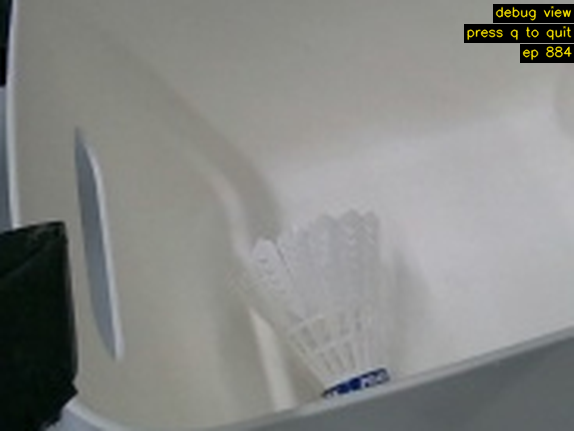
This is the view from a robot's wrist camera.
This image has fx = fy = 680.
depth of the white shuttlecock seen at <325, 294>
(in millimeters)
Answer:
275 millimetres.
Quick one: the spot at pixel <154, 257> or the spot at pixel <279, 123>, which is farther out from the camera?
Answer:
The spot at pixel <279, 123>.
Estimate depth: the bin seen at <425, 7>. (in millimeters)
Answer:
288 millimetres.
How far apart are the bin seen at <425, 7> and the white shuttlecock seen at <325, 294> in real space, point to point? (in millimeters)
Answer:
131 millimetres.
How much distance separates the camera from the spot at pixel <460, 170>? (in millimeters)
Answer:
324 millimetres.
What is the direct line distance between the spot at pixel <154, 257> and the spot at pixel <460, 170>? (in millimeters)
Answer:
153 millimetres.
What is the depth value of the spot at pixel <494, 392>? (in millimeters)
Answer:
134 millimetres.
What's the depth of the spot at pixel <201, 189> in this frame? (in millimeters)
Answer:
308 millimetres.
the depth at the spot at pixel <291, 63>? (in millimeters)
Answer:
291 millimetres.
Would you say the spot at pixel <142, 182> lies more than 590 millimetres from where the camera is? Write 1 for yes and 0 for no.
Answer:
0
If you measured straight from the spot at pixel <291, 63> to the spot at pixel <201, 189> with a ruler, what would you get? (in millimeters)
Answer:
69 millimetres.
